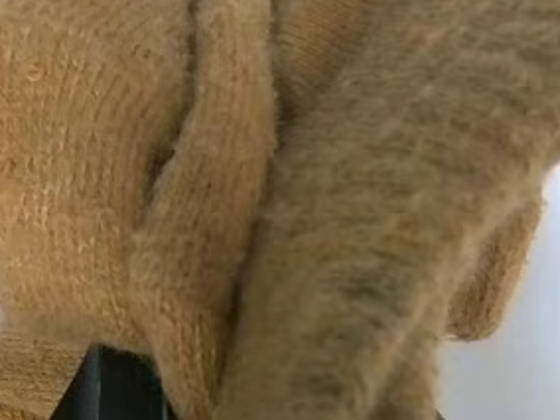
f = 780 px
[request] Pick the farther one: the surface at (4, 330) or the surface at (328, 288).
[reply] The surface at (4, 330).
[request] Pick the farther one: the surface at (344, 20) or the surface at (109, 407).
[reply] The surface at (344, 20).
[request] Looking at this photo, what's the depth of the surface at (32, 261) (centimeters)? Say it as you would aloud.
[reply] Eight centimetres.
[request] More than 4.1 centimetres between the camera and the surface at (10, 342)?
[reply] Yes.
